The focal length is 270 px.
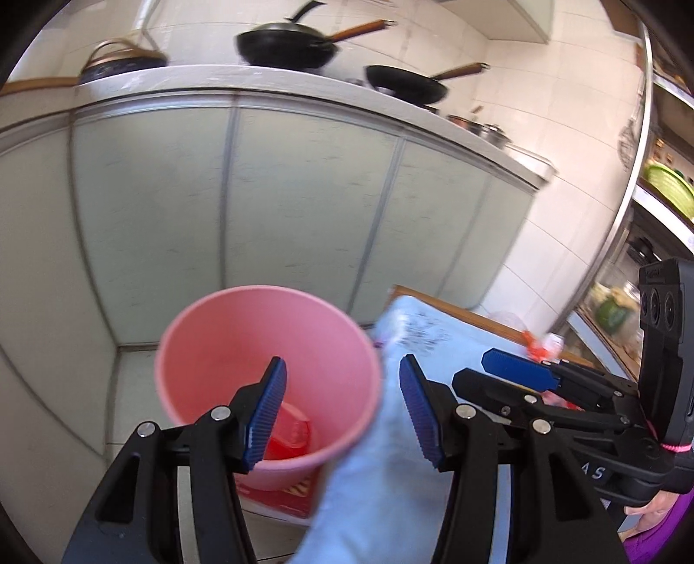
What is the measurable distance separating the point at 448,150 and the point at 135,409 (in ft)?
3.72

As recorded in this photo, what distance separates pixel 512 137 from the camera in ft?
3.07

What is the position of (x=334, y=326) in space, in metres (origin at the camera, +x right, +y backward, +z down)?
(-0.013, -0.328, 0.038)

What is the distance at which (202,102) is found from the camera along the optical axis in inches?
14.13

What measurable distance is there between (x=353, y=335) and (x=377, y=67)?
87.0 centimetres

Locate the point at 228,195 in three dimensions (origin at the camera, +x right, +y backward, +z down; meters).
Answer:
(-0.251, -0.511, -0.216)

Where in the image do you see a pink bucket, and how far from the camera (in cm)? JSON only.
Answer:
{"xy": [226, 329], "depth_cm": 32.3}

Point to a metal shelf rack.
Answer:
(638, 182)

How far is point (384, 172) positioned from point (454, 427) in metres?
0.66

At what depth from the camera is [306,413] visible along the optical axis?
1.345 ft

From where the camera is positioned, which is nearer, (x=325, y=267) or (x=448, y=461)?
(x=448, y=461)

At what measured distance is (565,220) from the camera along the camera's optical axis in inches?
31.46

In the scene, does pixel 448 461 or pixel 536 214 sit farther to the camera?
pixel 536 214

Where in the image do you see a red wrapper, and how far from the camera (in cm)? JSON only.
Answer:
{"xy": [288, 438], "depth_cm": 36.6}

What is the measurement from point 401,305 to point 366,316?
1.914 feet

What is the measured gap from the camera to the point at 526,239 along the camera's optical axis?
996 millimetres

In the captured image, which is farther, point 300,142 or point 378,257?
point 378,257

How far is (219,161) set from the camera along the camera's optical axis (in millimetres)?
455

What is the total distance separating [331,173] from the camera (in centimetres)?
57.4

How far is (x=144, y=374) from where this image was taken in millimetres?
607
